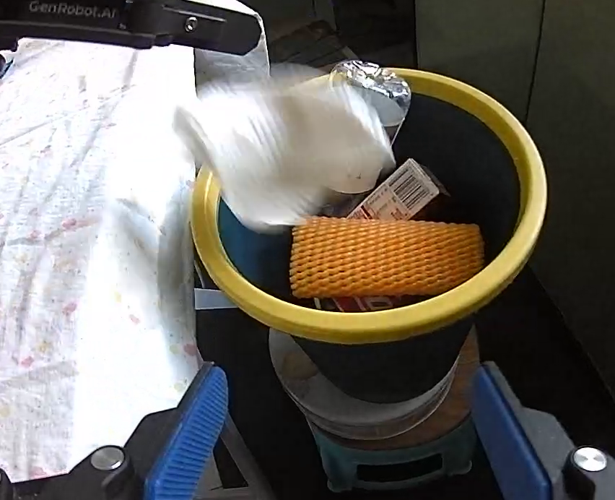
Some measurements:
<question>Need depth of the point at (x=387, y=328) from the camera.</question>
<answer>roughly 210 mm</answer>
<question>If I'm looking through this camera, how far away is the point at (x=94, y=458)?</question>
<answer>roughly 72 mm</answer>
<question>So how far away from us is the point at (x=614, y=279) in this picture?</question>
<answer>roughly 556 mm</answer>
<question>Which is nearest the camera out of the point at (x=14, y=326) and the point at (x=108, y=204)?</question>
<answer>the point at (x=14, y=326)</answer>
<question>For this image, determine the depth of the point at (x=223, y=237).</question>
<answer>roughly 289 mm</answer>
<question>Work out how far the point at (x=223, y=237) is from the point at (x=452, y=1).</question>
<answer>roughly 685 mm</answer>
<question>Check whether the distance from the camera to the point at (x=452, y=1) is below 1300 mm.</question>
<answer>yes</answer>
